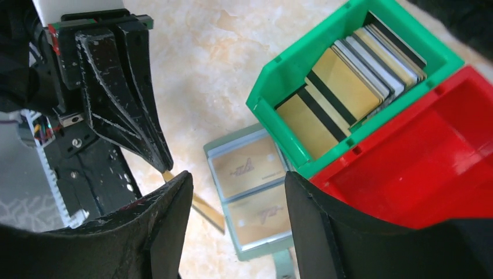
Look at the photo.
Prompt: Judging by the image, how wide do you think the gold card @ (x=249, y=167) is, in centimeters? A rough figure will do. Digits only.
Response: 5

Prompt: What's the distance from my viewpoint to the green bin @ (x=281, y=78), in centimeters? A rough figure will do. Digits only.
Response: 29

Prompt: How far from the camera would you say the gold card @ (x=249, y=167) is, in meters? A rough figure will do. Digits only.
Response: 0.33

